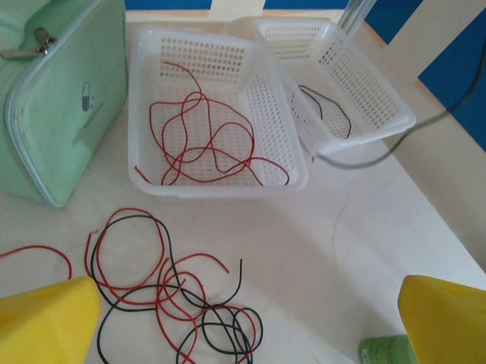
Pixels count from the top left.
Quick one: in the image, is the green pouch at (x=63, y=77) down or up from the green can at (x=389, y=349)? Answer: up
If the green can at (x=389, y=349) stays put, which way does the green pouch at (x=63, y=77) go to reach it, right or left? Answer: right
